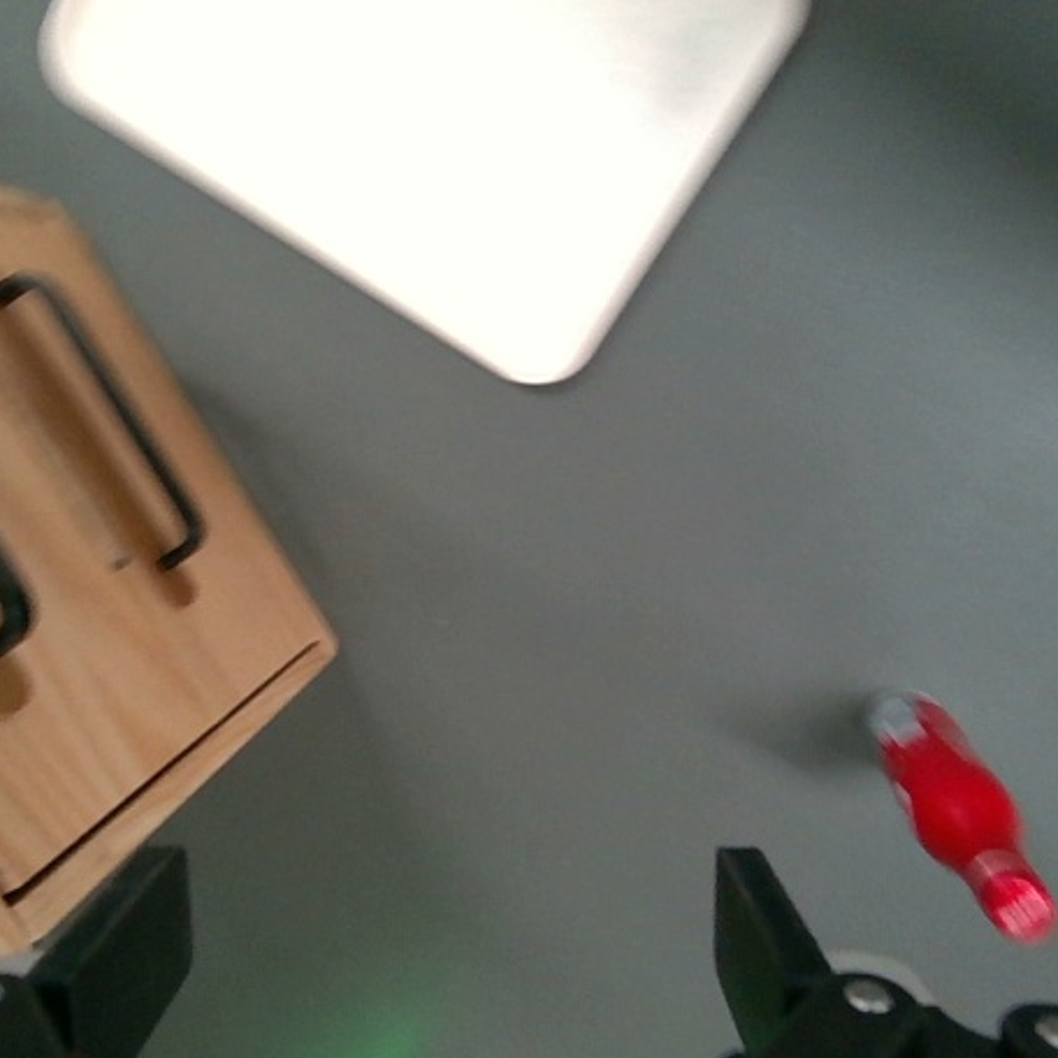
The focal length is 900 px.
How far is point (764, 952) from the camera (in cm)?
10.8
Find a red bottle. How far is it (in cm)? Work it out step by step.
Pixel: (959, 806)
Edge pixels: (919, 839), (1008, 795)
Size in pixels = sqrt((1008 - 919)**2 + (839 - 795)**2) = 99 px
Actual size ~ 5.2 cm
Distance from the camera = focal length * actual size / size in pixels = 900 * 5.2 / 99 = 47.3 cm
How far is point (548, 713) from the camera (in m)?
0.602
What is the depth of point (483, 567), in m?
0.586
